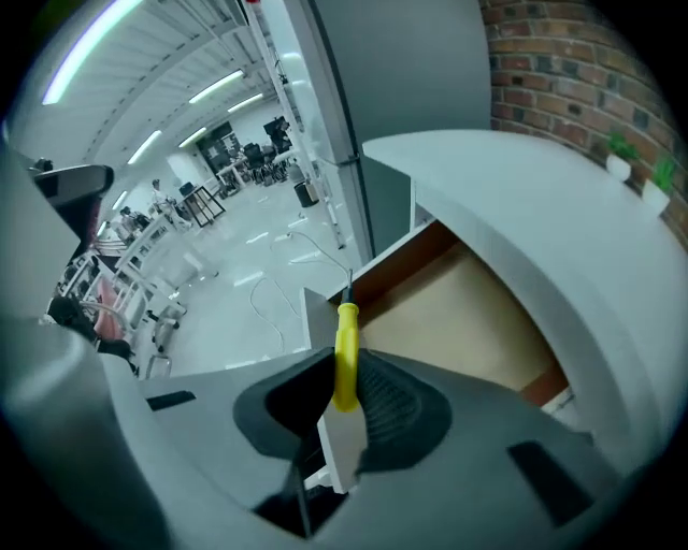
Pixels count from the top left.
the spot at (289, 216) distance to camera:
1.758 meters
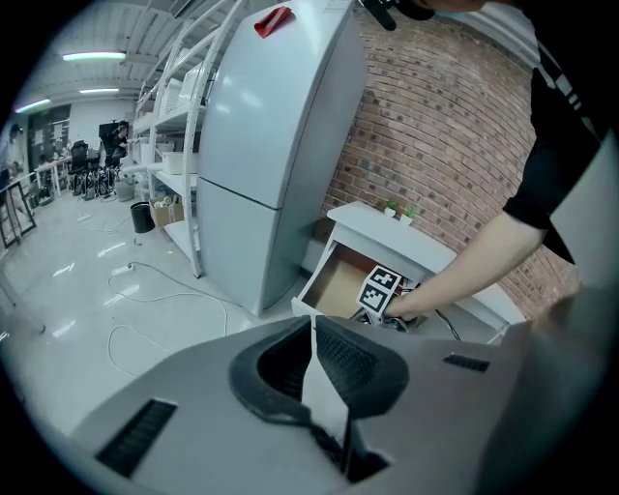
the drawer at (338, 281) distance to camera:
0.545 meters
